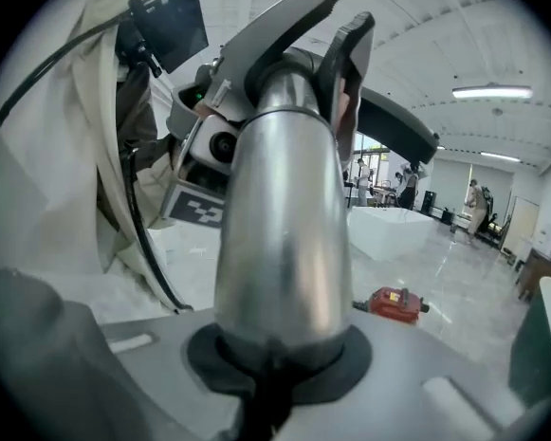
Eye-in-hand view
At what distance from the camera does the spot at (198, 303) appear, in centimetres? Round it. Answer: 103 centimetres, roughly.
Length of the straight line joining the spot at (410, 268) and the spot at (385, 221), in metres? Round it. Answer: Roughly 0.78 metres in a straight line.
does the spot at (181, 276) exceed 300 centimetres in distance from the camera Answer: No.
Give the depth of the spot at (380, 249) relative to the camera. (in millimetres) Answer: I'd estimate 1535 millimetres.
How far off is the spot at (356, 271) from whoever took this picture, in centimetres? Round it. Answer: Roughly 144 centimetres.
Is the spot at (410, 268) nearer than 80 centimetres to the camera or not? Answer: No.
